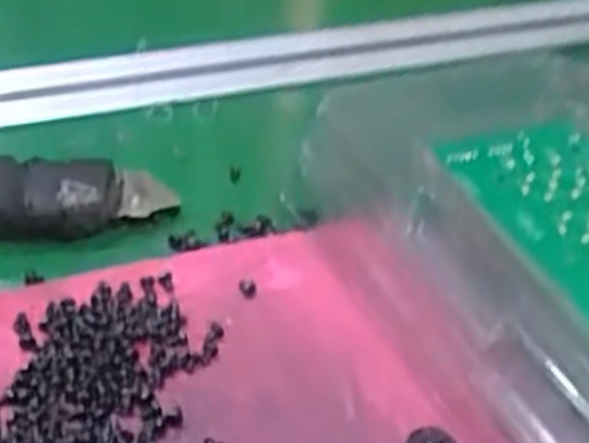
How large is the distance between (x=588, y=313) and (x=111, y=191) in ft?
0.54

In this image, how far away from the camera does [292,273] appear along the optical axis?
0.35 m

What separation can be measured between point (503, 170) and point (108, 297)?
130 millimetres

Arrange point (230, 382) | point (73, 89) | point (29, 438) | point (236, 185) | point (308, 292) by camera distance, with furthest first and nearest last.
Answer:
point (73, 89) > point (236, 185) > point (308, 292) > point (230, 382) > point (29, 438)

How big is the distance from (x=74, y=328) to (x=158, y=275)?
36mm

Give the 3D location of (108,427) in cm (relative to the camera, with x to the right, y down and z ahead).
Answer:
(-5.1, 5.7, 28.6)

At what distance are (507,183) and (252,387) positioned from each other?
0.331 feet

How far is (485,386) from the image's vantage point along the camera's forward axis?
0.29 meters

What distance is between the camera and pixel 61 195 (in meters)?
0.35

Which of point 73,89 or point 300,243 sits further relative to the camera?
point 73,89

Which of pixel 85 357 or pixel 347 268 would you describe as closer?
pixel 85 357

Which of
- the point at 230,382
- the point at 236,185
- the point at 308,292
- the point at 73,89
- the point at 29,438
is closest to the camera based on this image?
the point at 29,438

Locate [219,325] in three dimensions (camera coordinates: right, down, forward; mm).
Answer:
(-23, 32, 324)

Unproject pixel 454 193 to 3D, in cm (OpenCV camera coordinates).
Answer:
(4.9, -0.8, 32.1)

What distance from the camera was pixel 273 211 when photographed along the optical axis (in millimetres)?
380

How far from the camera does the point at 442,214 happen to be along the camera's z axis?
318 millimetres

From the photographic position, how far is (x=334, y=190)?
38.4 cm

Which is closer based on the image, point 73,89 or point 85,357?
point 85,357

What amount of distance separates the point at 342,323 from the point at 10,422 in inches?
4.20

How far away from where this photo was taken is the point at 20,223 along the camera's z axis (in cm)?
35.4

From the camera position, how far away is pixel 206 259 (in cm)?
34.9

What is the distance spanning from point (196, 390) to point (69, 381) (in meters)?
0.04

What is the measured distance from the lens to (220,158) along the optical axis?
0.40 m
